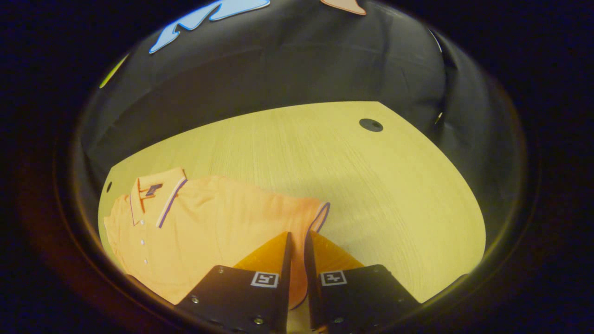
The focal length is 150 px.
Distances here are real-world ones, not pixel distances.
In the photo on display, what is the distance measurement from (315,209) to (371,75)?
440 mm

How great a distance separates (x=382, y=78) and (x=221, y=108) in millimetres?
472

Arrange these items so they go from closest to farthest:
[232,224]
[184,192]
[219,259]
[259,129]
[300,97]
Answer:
[219,259] → [232,224] → [184,192] → [259,129] → [300,97]

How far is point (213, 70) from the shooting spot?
0.226 meters

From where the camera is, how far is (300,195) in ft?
0.561

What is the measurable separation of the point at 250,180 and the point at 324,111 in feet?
0.783

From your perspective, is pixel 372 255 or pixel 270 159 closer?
pixel 372 255

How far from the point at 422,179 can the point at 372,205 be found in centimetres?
11.5

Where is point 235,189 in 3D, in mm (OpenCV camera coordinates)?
(-80, 28, 179)

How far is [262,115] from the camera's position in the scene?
1.009 feet

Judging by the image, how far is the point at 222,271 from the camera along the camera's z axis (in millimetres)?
58

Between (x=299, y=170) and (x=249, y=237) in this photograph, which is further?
(x=299, y=170)

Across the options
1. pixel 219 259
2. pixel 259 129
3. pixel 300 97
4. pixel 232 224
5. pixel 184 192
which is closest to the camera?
pixel 219 259

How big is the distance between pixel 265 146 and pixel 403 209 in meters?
0.228

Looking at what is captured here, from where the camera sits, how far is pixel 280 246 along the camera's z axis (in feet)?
0.366

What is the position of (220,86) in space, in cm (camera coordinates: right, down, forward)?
(-18.6, -23.1, 26.5)

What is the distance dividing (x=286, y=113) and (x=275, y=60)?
0.527ft

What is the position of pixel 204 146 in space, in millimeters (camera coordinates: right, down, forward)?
(-180, -53, 243)

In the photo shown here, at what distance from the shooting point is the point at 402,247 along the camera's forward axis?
115 mm

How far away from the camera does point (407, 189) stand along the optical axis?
0.164m

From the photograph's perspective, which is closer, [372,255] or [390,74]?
[372,255]

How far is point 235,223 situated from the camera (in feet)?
0.487

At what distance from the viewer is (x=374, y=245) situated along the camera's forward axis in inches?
4.88
